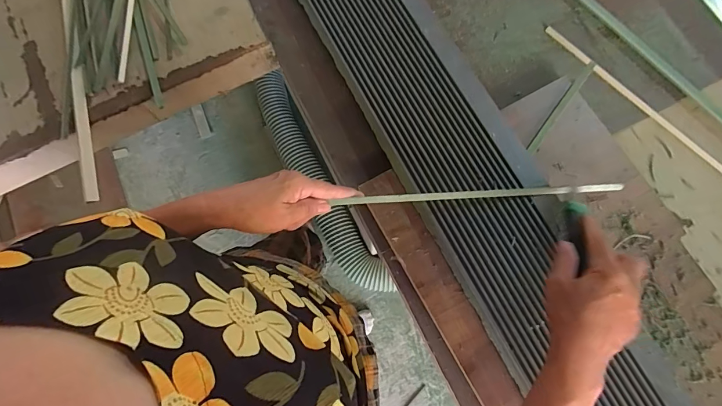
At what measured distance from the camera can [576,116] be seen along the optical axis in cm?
49.6

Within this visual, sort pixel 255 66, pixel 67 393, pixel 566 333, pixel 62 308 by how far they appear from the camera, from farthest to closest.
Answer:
pixel 255 66, pixel 566 333, pixel 62 308, pixel 67 393

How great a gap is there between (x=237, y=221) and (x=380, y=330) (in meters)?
0.98

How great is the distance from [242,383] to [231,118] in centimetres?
131.2

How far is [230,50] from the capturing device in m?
0.56

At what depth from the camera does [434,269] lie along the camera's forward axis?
0.46 m

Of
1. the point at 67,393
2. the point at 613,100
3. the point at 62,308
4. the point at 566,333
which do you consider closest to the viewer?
the point at 67,393

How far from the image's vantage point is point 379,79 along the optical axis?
519 millimetres

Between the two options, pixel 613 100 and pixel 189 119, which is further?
pixel 189 119

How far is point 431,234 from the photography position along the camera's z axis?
18.55 inches

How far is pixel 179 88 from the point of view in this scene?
1.857 feet

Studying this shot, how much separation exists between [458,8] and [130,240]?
0.52 meters

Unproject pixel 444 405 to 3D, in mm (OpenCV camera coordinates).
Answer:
(257, 623, 1190)

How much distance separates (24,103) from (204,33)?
267 millimetres

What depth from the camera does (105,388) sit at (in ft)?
0.62

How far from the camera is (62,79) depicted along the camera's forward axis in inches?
21.76

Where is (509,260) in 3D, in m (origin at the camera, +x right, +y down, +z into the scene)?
(0.170, 0.065, 0.443)

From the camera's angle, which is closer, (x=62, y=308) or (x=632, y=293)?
(x=62, y=308)

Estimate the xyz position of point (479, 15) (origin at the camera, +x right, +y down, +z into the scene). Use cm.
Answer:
(17.0, -26.8, 55.4)

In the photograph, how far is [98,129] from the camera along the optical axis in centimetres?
56.0

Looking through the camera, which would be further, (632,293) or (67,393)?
(632,293)

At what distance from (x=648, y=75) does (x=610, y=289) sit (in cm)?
34.5

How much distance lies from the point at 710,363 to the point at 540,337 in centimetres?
19.1
